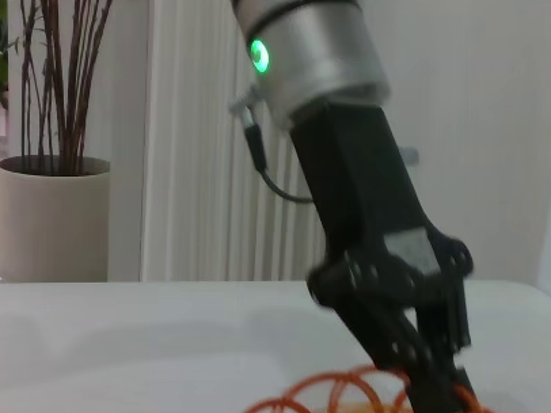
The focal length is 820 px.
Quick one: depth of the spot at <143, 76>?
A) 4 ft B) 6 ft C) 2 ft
B)
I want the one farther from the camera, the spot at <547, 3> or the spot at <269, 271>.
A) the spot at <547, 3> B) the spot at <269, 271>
B)
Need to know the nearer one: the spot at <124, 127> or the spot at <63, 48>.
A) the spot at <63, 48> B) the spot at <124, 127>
B)
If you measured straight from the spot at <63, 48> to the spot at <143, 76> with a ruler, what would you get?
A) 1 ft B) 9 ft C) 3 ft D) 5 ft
C)
